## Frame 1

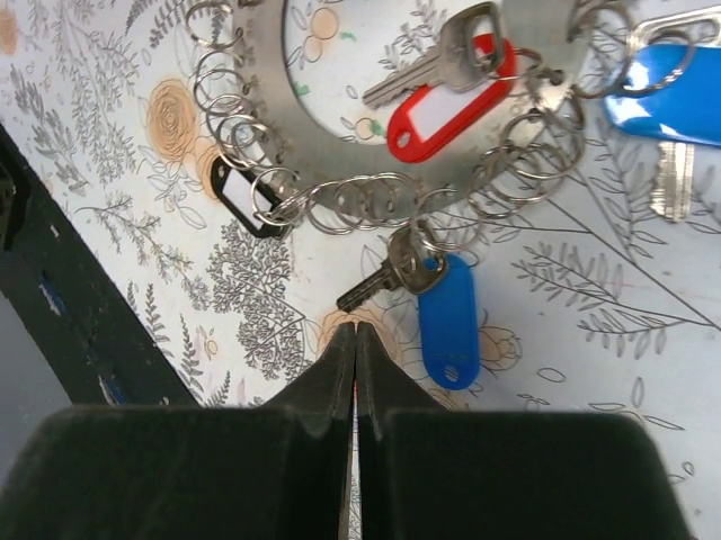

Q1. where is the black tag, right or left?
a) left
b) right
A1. a)

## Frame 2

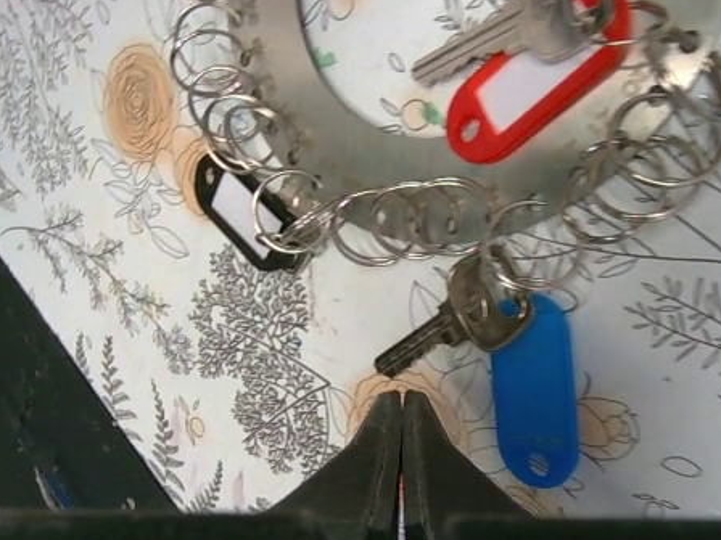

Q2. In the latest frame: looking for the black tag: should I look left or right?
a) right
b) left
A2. b)

